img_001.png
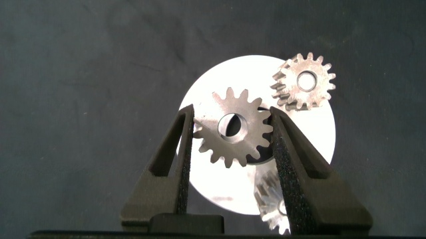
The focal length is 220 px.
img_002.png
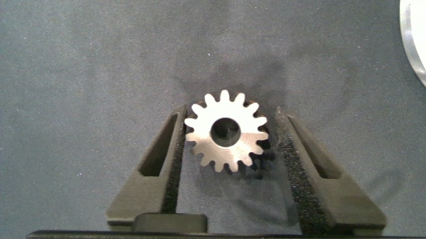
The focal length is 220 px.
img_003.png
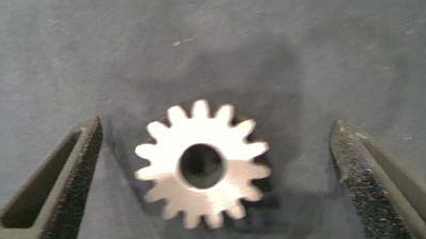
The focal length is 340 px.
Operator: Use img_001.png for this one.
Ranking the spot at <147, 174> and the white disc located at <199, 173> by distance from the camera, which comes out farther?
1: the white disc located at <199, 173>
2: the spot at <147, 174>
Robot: 1
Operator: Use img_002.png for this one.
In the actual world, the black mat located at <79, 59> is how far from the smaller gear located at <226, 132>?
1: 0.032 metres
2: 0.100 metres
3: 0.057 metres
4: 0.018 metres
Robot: 2
